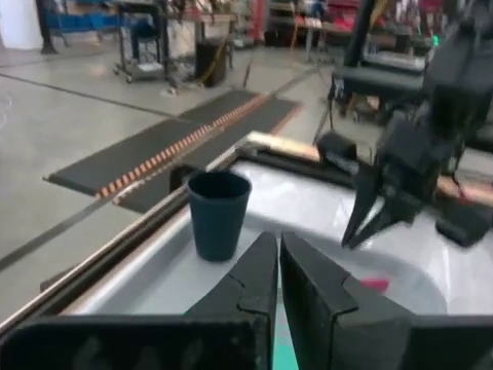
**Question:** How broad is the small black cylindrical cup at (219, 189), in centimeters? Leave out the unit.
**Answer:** 6.6

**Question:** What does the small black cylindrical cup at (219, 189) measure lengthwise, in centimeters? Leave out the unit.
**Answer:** 12.0

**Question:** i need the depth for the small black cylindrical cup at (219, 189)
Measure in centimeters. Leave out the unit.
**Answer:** 45.8

